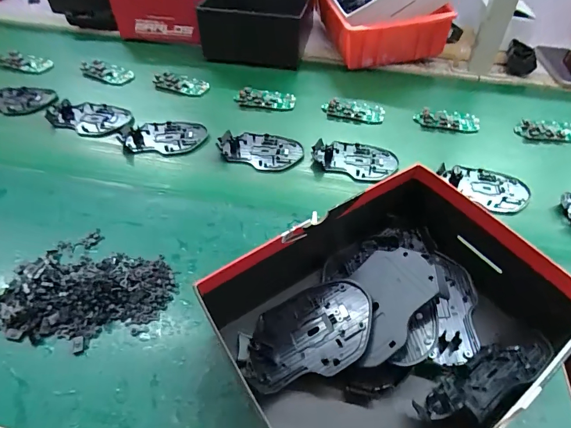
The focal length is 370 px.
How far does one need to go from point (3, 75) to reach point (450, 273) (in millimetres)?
782

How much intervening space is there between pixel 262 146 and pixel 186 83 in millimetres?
208

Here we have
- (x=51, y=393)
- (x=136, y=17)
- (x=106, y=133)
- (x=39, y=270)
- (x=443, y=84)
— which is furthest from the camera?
(x=136, y=17)

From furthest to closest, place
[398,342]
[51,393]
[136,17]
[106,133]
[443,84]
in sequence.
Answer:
[136,17], [443,84], [106,133], [51,393], [398,342]

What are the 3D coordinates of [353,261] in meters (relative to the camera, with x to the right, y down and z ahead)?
(0.066, 0.046, 0.354)

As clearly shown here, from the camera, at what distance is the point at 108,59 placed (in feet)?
2.25

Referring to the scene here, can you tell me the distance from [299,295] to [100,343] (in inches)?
7.07

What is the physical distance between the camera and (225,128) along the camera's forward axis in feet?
1.76

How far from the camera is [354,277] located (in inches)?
12.81

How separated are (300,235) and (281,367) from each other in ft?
0.35

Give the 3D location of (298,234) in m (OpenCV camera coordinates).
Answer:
(0.012, 0.017, 0.310)

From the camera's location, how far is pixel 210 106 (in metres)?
0.59

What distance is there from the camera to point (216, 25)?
0.70 metres

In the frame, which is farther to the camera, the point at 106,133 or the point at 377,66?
the point at 377,66

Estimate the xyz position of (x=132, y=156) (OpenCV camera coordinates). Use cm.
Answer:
(-20.9, -8.0, 51.6)

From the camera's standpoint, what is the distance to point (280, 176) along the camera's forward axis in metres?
0.49

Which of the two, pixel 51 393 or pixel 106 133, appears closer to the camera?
pixel 51 393

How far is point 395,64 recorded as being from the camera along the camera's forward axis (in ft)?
2.21

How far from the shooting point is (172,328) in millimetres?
344

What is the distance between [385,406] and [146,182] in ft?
1.22

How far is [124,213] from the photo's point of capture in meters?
0.44

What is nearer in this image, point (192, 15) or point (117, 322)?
point (117, 322)

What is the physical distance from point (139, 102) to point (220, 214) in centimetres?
30.1
